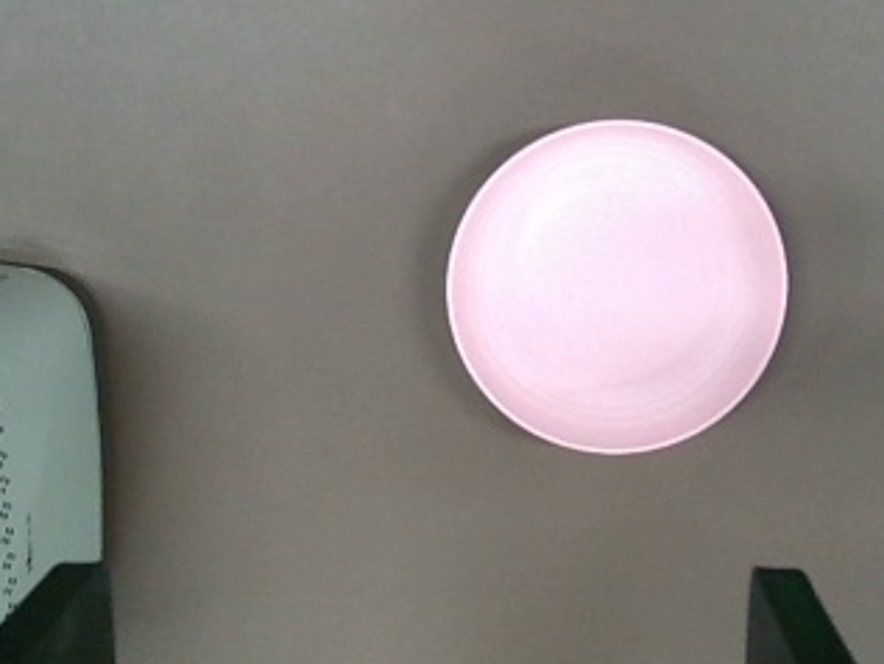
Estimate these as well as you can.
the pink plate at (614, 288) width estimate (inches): 7.8
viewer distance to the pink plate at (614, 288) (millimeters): 649
